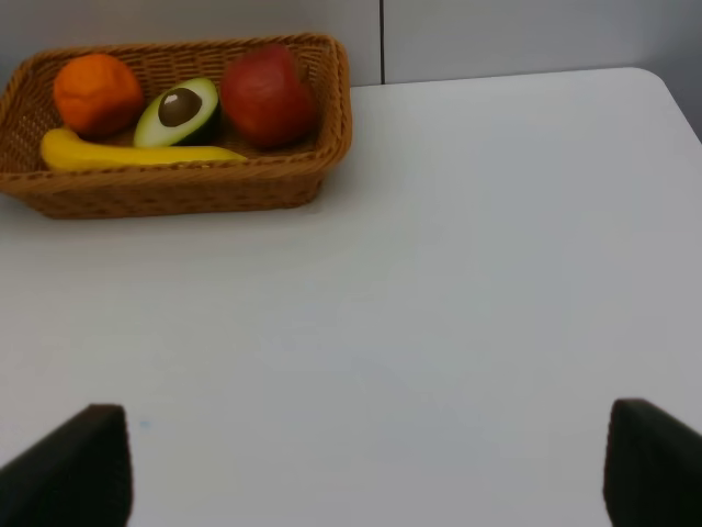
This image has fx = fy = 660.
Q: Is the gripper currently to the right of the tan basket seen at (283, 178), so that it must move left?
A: yep
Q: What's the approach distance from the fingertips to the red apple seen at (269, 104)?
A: 44.4 cm
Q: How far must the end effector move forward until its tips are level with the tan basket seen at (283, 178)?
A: 37.6 cm
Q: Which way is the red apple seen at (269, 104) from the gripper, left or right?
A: left
